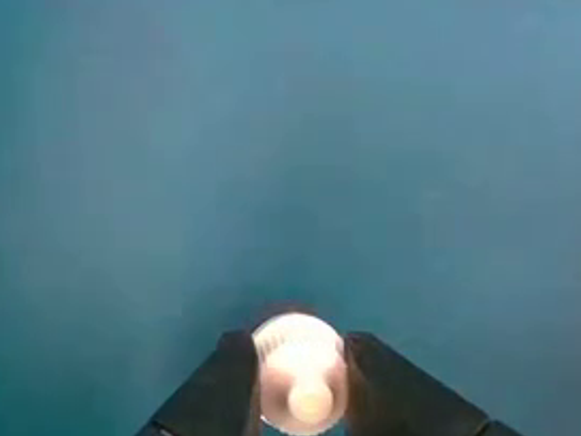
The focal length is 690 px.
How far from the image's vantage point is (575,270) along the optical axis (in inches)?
5.73

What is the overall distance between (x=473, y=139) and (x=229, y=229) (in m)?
0.053

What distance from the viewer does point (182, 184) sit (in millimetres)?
143

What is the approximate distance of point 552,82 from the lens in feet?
0.480

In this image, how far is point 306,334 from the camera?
107 millimetres

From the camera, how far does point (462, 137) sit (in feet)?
0.477

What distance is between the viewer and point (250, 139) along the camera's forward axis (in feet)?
0.473

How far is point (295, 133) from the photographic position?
144mm

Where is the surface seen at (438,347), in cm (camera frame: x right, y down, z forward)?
(3.0, 2.7, 14.4)

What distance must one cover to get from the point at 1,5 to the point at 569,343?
13.7 cm

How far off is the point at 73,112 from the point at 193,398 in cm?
8.3

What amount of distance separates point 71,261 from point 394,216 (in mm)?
67

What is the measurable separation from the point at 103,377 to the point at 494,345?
0.267 feet

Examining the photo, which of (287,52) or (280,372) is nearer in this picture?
(280,372)

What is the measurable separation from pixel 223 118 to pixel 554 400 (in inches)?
3.52

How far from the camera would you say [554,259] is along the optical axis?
0.145 m

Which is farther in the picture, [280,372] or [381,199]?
[381,199]

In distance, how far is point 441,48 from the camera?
0.146 m

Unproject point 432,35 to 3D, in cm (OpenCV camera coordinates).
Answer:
(2.9, -3.7, 14.6)

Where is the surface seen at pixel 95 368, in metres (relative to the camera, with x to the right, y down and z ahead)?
(-0.041, 0.032, 0.142)

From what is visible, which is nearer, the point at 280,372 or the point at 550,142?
the point at 280,372
